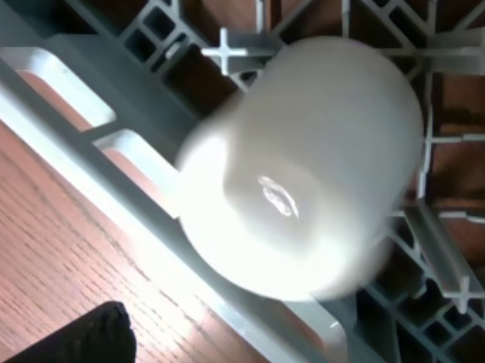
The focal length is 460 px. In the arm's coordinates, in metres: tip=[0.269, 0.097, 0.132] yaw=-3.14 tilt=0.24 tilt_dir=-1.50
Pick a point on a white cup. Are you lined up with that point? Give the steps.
White cup: pixel (297, 161)
Where the gripper would land: (308, 255)
Gap right in the image: about -0.003 m
Gap up in the image: about 0.027 m
Image right, in the arm's axes = (cos(yaw), sin(yaw)) = (cos(-3.14), sin(-3.14)) = (-1.000, -0.002)
Image up, in the arm's axes = (-sin(yaw), cos(yaw)) = (0.002, -1.000)
Move = gap right * image right + gap up * image up = -0.003 * (-1.000, -0.002) + 0.027 * (0.002, -1.000) = (0.003, -0.027) m
Target = tip + move = (0.269, 0.097) + (0.003, -0.027) = (0.272, 0.070) m
Length of the move = sqrt(0.003^2 + (-0.027)^2) = 0.027 m
Lined up (within 0.02 m)? 0.027 >= 0.02, so no
